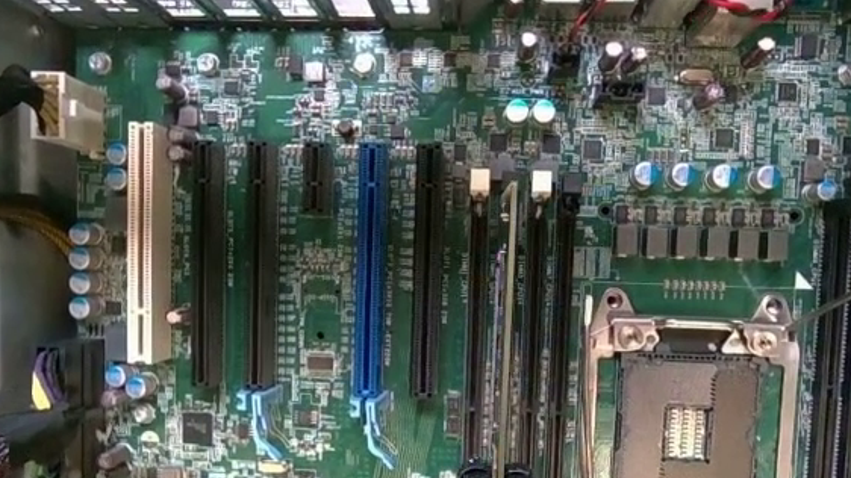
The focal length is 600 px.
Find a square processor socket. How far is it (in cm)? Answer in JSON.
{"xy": [688, 412], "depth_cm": 21.4}
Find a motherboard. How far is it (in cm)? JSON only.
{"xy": [374, 260], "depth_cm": 21.2}
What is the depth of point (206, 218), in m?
0.216
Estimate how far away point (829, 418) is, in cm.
20.9
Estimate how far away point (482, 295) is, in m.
0.216
